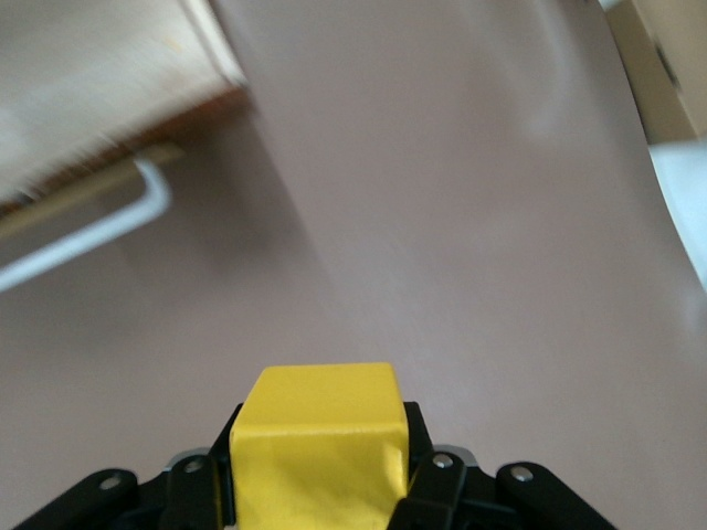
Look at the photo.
I want to know how far the yellow block at (319, 441) is from the camera. Measure in cm. A rough figure will do.
11 centimetres

Give me the range from the camera to the spot at (621, 46). Measure in cm. A rough figure will do.
44 centimetres

Tell which is farther away: the spot at (215, 298) or the spot at (64, 191).
the spot at (215, 298)

How much more distant from the viewpoint is the spot at (0, 327) than the spot at (189, 31), in cm? A rough figure will do.
12 centimetres

Does the camera see the spot at (155, 56) from a shorter distance than the spot at (502, 295)? (yes/no)
yes

Give an estimate of the distance between the spot at (189, 31) and the yellow block at (319, 441). Measure in cm. A rough figure will do.
30 centimetres

